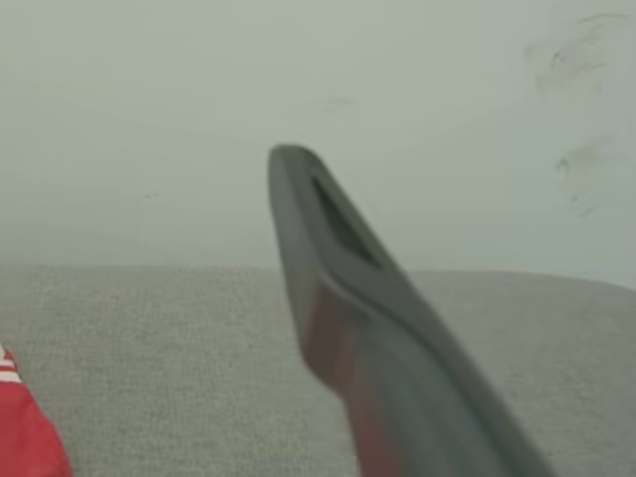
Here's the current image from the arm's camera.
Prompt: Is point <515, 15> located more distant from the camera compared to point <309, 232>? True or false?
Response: True.

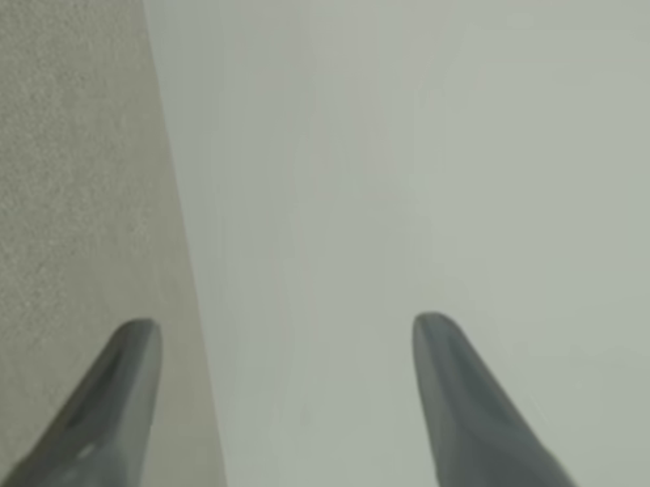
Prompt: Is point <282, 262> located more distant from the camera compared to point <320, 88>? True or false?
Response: True.

